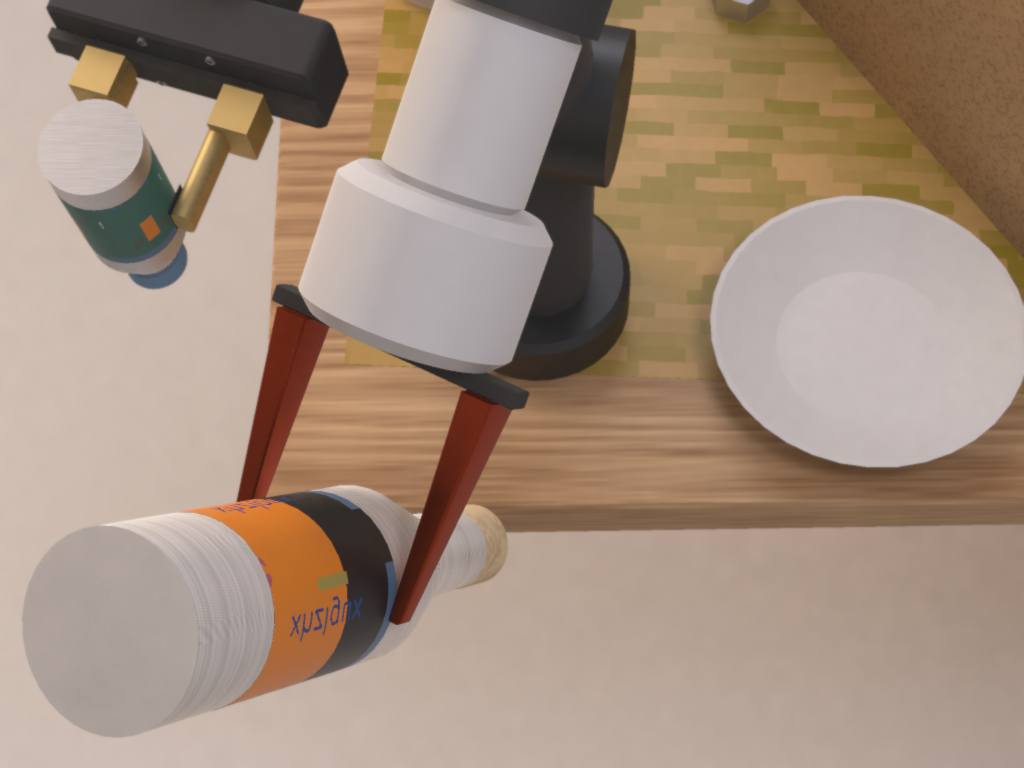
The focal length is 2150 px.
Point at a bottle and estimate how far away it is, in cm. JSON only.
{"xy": [114, 190], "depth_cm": 90.8}
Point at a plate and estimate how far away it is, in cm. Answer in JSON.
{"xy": [869, 331], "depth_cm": 114.8}
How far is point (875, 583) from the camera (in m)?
2.031
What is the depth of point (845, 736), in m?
1.956
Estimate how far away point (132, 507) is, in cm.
208.4
